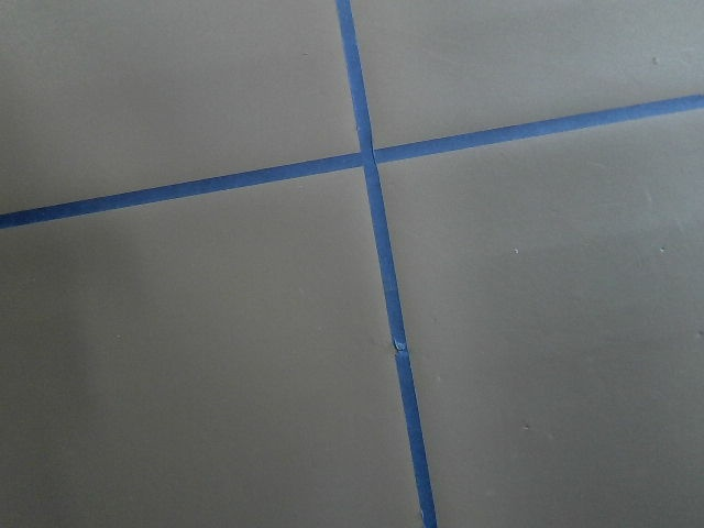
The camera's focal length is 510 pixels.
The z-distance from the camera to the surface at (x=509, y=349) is 355 mm.
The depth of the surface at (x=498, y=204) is 355 mm.
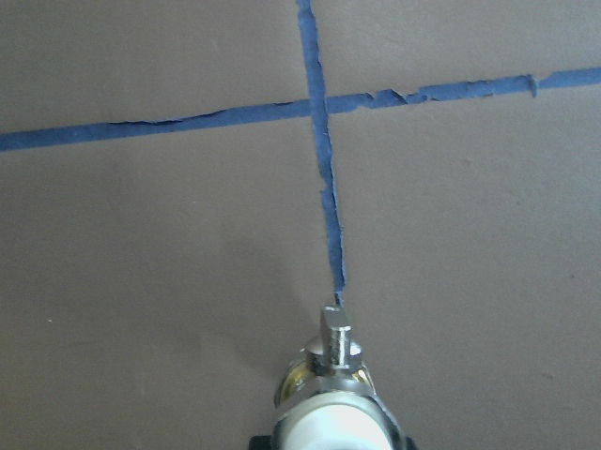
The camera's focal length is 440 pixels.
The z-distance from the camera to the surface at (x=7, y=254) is 237 mm.
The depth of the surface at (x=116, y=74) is 248 mm.
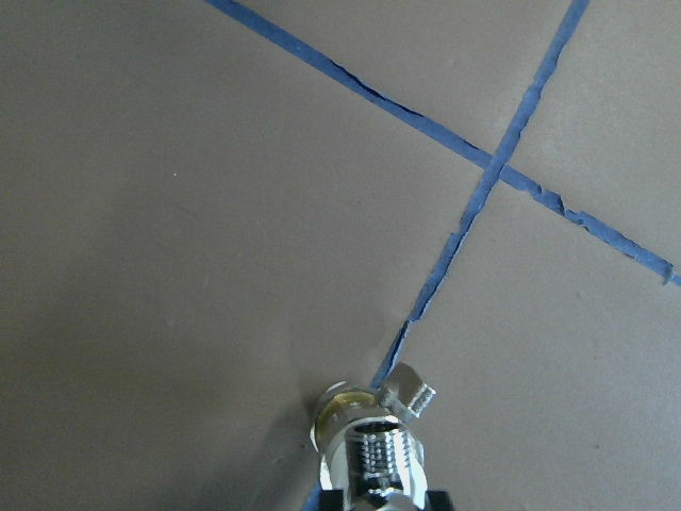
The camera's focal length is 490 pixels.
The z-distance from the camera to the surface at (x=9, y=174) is 264 mm.
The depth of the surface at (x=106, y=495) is 255 mm.
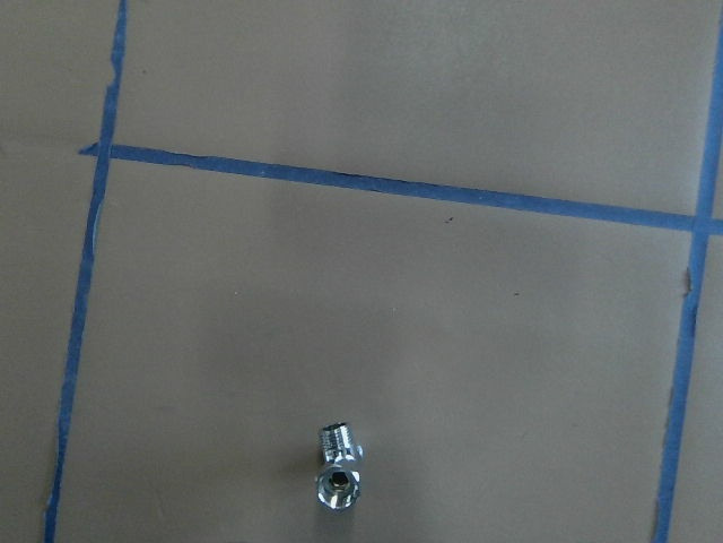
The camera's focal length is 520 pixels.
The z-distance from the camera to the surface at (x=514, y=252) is 349 mm.
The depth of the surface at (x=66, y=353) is 367 mm.
